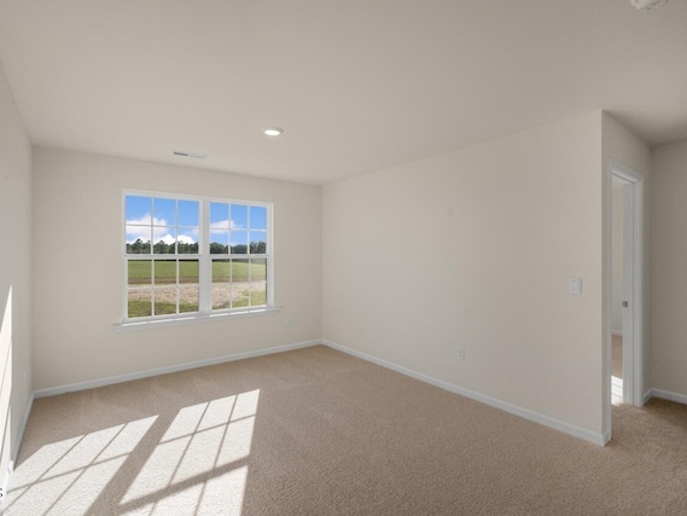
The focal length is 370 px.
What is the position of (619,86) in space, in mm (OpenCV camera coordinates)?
(1738, -1077, 2314)

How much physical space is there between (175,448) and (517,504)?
228 centimetres

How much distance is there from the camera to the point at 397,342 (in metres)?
4.47

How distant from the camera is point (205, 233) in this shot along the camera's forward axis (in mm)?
4756

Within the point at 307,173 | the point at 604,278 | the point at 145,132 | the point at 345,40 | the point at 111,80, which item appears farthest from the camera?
the point at 307,173

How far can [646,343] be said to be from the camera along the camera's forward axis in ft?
11.6

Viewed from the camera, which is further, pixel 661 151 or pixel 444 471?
pixel 661 151

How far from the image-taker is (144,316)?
14.3ft

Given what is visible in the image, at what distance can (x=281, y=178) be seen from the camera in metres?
5.16

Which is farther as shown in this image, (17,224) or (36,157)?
(36,157)

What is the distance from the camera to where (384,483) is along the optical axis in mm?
2277

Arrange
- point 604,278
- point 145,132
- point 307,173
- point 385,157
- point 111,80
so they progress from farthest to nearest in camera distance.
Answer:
point 307,173
point 385,157
point 145,132
point 604,278
point 111,80

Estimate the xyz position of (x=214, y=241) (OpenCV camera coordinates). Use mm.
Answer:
(-1663, -219, 4852)

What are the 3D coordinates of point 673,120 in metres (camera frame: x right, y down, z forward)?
(2.57, -1.07, 2.86)

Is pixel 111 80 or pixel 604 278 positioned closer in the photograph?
pixel 111 80

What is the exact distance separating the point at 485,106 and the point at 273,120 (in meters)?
1.61

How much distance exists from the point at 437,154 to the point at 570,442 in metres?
2.82

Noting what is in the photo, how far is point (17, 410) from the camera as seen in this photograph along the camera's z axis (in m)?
2.76

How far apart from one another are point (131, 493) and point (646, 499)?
298cm

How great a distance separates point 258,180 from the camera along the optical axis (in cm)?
511

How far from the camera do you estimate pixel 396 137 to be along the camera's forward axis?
3.40 metres

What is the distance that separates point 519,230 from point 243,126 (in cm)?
252

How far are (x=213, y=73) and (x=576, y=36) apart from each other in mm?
1950
